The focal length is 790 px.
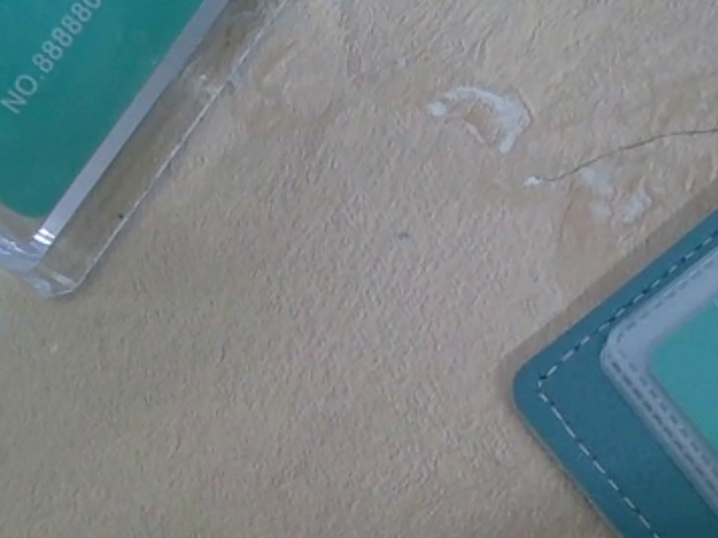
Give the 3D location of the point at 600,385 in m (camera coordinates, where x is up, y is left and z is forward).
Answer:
(-0.016, -0.033, 0.104)

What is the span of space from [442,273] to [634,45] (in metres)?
0.045

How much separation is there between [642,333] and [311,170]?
2.17 inches

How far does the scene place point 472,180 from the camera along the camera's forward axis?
11.7 centimetres

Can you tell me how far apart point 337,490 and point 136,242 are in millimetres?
50

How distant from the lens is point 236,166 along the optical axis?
0.415 ft

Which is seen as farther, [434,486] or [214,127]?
[214,127]

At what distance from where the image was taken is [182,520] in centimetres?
11.5

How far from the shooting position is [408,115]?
0.400ft

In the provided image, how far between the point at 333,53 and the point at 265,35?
0.040ft

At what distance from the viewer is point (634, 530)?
0.325ft

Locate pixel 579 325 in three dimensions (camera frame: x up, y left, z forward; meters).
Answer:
(-0.008, -0.031, 0.108)

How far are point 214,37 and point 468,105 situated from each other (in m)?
0.042

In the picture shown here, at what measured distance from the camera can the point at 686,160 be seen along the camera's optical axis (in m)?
0.111

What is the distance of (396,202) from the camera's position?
11.9cm

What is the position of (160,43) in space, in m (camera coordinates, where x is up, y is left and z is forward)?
(0.034, 0.030, 0.122)

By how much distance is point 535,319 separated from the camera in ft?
0.363

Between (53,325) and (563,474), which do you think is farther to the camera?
(53,325)

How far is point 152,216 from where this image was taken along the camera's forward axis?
0.418 ft
